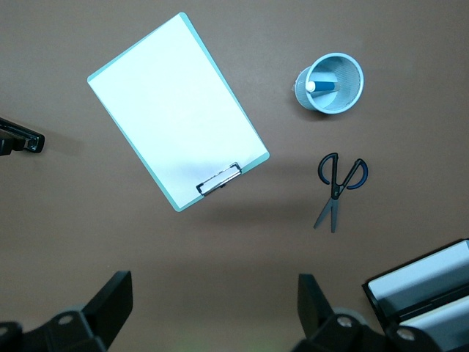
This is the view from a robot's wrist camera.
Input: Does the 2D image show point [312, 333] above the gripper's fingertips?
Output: no
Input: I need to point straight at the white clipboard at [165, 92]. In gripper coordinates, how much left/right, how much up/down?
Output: 0.119 m to the left, 0.176 m up
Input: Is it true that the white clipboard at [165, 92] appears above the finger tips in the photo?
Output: yes
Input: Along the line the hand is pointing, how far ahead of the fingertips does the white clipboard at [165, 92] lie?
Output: 0.391 m
